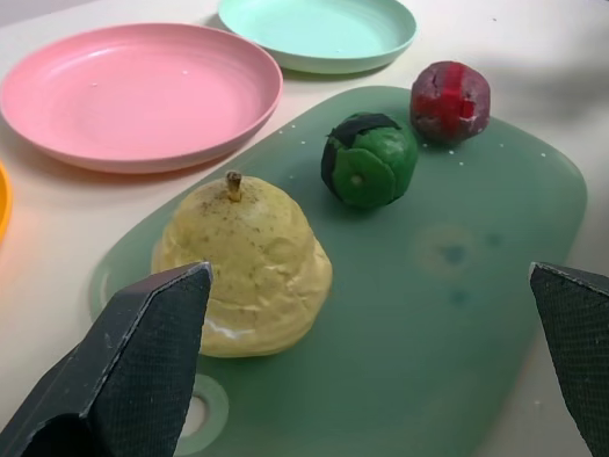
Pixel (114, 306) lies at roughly 2.9 inches from the camera.
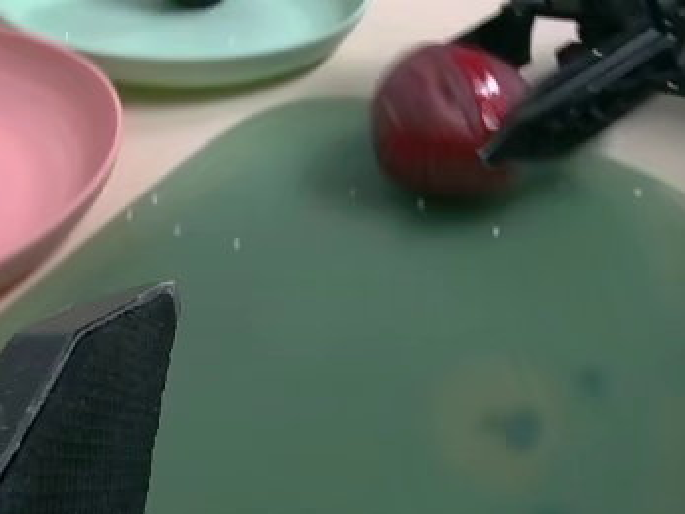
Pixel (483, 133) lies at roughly 10.5 inches from the camera.
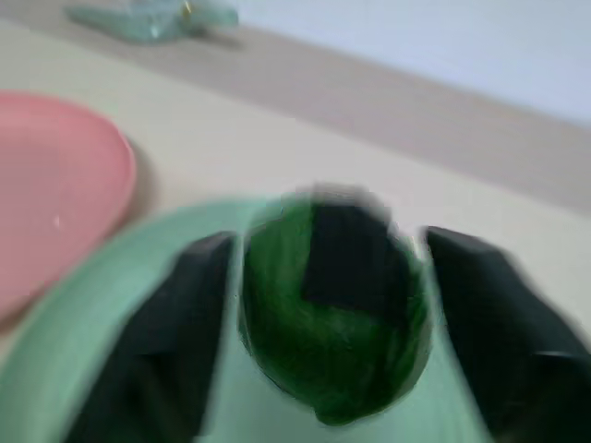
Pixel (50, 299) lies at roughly 6.0 inches from the camera.
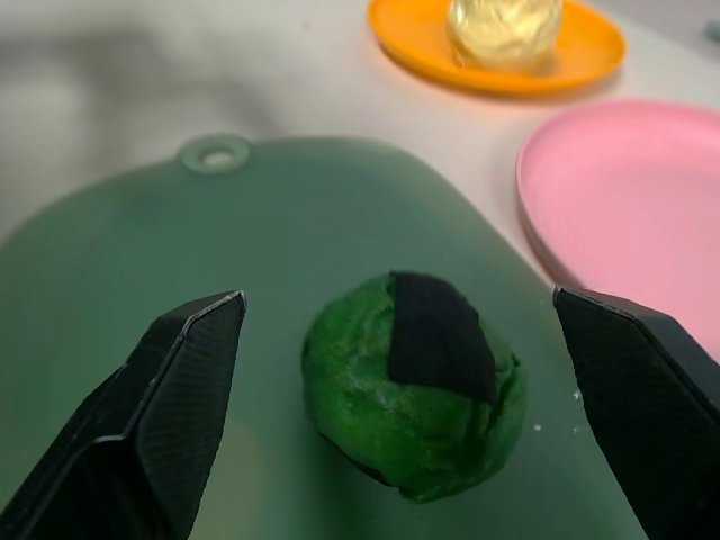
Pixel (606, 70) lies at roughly 12.0 inches from the camera.
